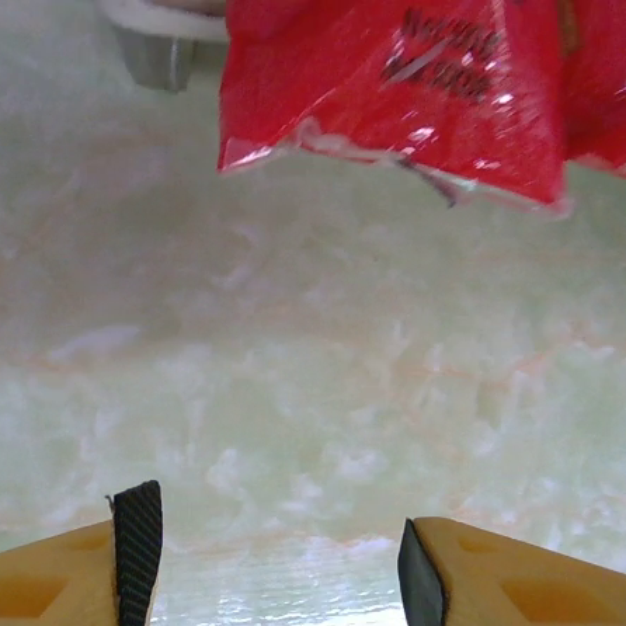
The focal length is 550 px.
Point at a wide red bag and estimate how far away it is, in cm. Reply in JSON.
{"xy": [437, 87], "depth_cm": 11.2}
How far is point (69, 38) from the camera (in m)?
0.185
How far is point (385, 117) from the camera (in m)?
0.113
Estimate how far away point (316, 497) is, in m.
0.201
